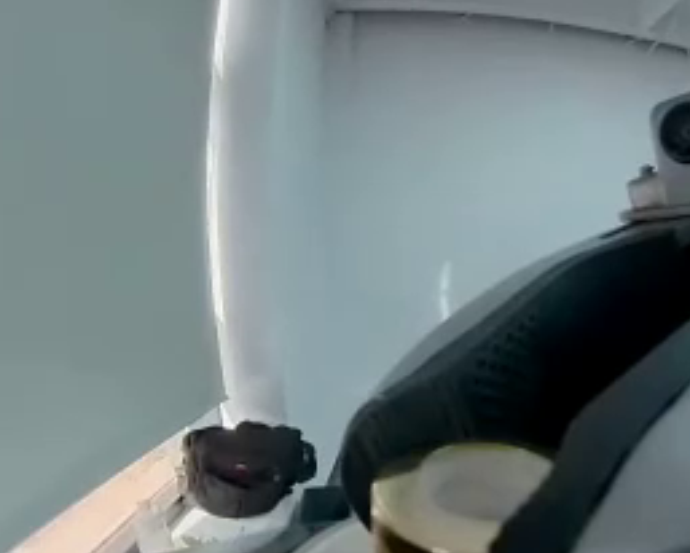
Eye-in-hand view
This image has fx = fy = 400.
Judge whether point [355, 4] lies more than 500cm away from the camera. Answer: no
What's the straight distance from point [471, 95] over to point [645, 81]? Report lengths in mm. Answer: 1293mm
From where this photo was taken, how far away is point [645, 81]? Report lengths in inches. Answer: 87.0in
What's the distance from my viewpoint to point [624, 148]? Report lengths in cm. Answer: 224.1cm
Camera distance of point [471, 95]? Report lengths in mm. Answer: 2365mm
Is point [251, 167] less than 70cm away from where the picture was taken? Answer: no
